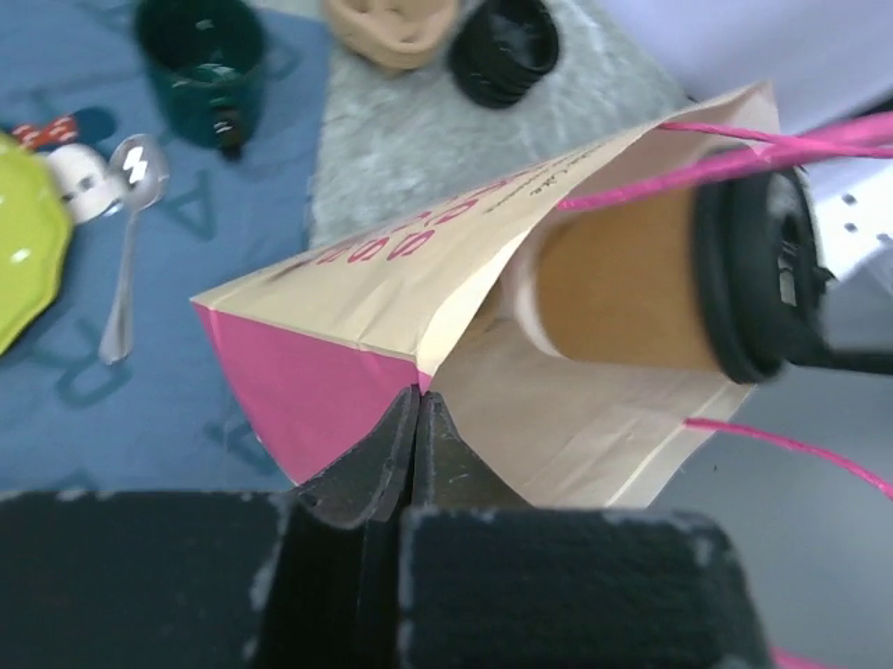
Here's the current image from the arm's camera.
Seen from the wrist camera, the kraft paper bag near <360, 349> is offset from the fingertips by 2 cm to the left.
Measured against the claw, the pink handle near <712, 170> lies right.
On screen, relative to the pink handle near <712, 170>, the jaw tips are lower.
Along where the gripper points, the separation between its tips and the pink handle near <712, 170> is 8 cm.
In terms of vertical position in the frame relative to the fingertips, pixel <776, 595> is further down.
